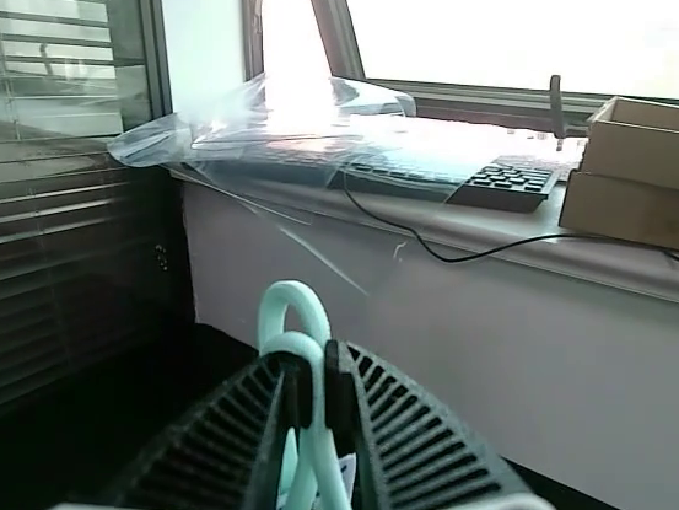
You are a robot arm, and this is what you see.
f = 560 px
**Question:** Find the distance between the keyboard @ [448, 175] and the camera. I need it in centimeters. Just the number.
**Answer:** 57.7

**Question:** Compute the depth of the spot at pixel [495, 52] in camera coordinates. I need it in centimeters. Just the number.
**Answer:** 86.5

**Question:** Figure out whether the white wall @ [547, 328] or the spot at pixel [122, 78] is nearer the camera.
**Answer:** white wall @ [547, 328]

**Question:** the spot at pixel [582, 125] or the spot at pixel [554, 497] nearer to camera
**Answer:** spot at pixel [554, 497]

